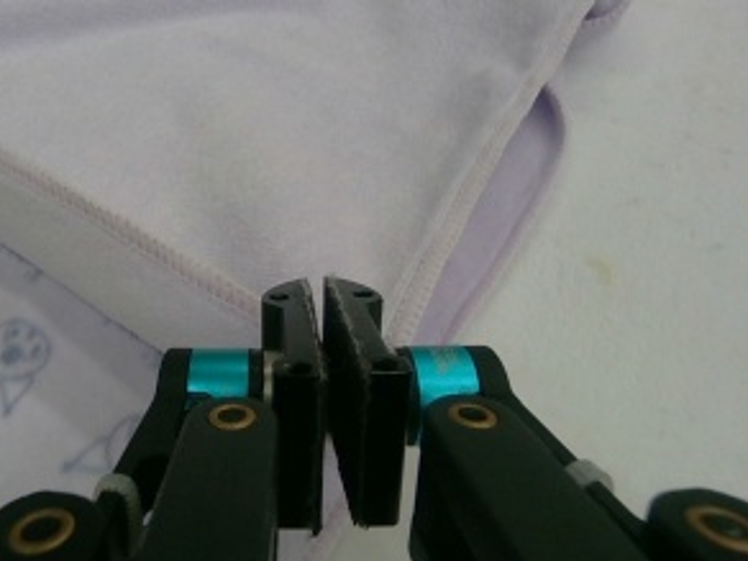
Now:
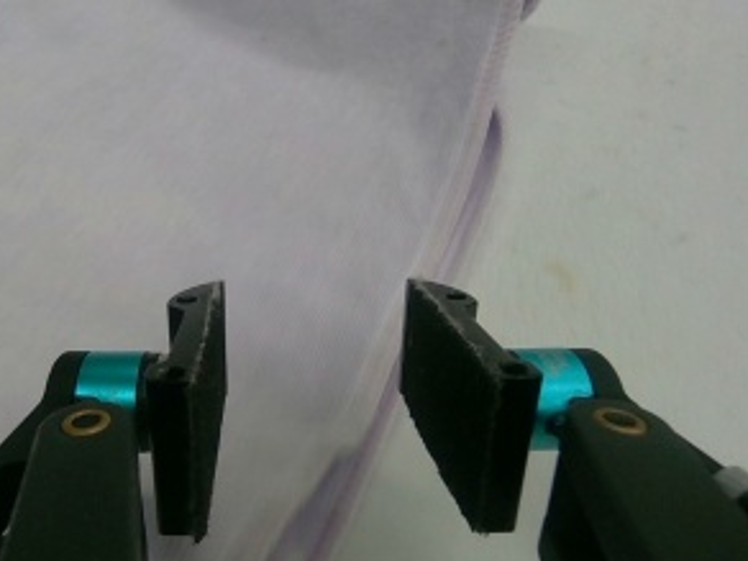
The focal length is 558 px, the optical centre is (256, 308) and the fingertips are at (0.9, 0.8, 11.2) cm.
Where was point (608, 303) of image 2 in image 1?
[642, 297]
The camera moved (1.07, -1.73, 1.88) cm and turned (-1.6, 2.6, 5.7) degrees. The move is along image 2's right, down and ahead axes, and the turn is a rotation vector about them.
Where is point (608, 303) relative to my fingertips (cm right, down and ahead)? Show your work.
Same point in image 1: (642, 297)
Lens distortion: small
Without the rotation = (642, 297) rotated by (1.6, -2.6, -5.7) degrees = (603, 246)
Parallax in y = 246 - 303 = -57 px
Pixels from centre = 246 - 308 = -62 px
Depth = (focal length * move down - pixels from centre * move ahead) / parallax = (558 * (-1.73) - (-62) * 1.88) / (-57) = (-965.34 - (-116.56)) / (-57) = -848.78 / (-57) = 14.9 cm
Right of the camera = (x - centre x) * depth / focal length = (608 - 256) * 14.9 / 558 = 9.4 cm
Down from the camera = (y - centre y) * depth / focal length = (303 - 308) * 14.9 / 558 = -0.1 cm
From the fingertips = (right, down, depth) - fingertips = (9.4, -0.1, 14.9) - (0.9, 0.8, 11.2) = (8.5, -0.9, 3.7) cm
Between the fingers? no
